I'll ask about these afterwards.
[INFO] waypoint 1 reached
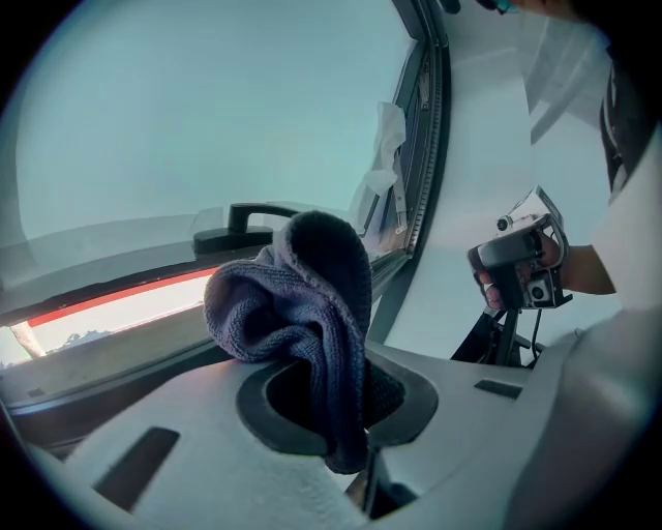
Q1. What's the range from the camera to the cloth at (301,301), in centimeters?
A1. About 7.2 cm.

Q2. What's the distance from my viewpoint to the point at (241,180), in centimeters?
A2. About 19.7 cm.

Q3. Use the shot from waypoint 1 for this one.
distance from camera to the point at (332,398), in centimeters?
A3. About 7.0 cm.

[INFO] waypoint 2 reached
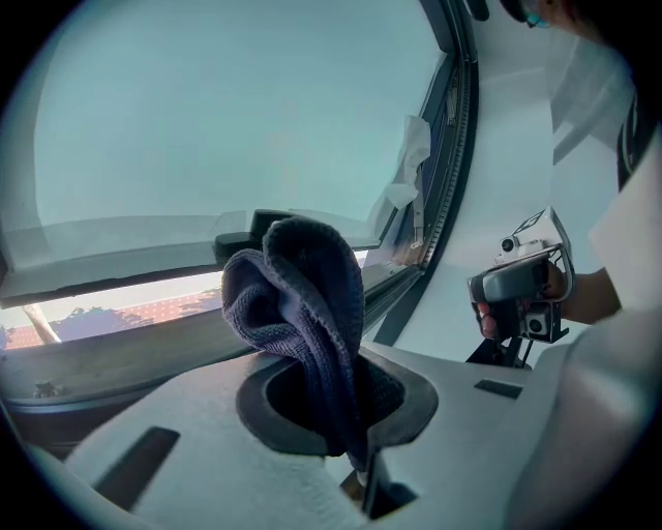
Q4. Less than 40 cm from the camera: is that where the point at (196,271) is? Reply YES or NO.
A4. YES.

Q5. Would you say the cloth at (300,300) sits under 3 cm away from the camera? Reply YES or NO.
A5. NO.

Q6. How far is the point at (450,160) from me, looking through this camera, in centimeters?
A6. About 32.0 cm.

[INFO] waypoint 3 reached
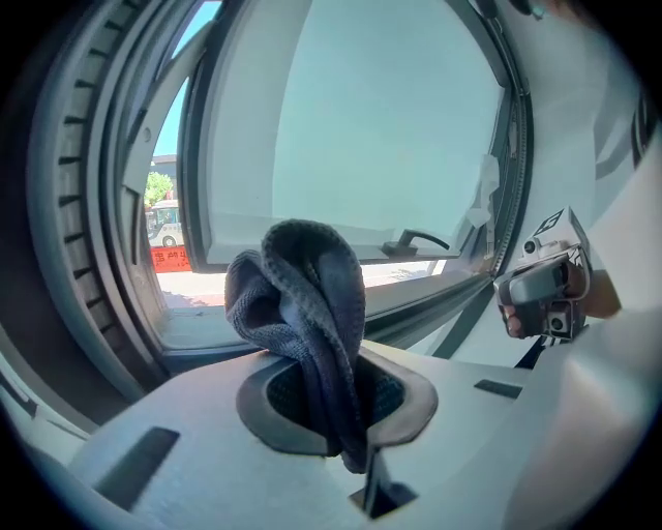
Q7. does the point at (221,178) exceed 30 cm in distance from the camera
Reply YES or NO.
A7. NO.

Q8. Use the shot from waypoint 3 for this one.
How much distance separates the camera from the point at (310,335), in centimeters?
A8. About 6.7 cm.

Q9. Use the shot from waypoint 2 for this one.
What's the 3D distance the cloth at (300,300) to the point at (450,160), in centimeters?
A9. About 51.7 cm.

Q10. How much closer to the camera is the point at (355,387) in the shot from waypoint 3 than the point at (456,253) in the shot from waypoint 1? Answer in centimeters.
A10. 31.3 cm.

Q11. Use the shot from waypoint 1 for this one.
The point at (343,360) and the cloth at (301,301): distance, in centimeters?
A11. About 3.6 cm.

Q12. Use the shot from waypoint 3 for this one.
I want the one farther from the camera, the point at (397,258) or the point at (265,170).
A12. The point at (397,258).

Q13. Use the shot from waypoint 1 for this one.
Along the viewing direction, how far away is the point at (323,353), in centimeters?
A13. About 6.9 cm.

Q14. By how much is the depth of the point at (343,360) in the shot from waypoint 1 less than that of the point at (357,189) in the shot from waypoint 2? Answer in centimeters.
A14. 27.4 cm.

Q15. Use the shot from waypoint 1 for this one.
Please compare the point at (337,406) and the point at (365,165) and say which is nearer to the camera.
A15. The point at (337,406).

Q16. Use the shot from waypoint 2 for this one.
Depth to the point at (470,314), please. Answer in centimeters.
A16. About 37.4 cm.

